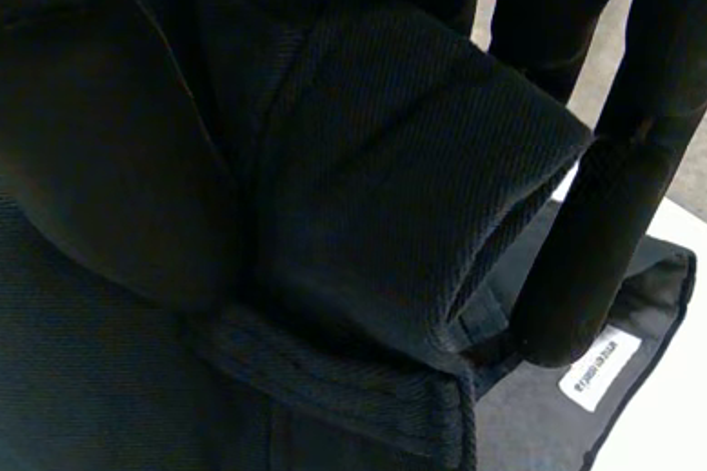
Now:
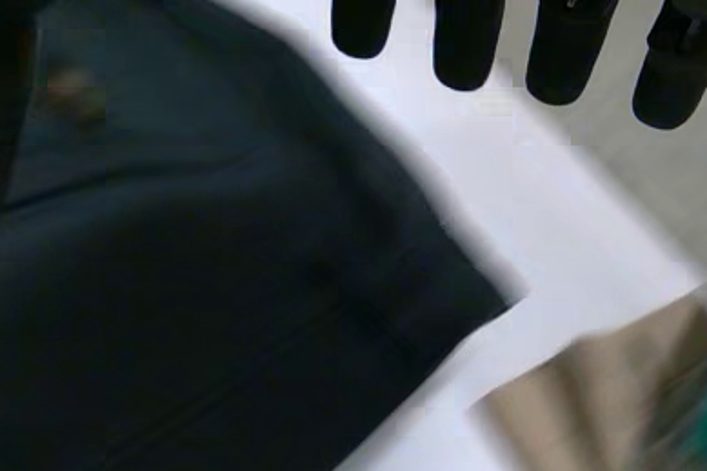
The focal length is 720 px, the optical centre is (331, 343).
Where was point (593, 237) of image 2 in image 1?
out of view
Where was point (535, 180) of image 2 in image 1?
out of view
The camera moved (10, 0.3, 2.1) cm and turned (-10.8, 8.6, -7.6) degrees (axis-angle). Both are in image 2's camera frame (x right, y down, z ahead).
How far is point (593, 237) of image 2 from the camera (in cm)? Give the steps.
Match in image 1: out of view, so can't triangulate
Depth by eye ≈ 59.3 cm
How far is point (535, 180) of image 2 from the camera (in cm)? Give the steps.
Match in image 1: out of view, so can't triangulate
Depth by eye ≈ 58.9 cm
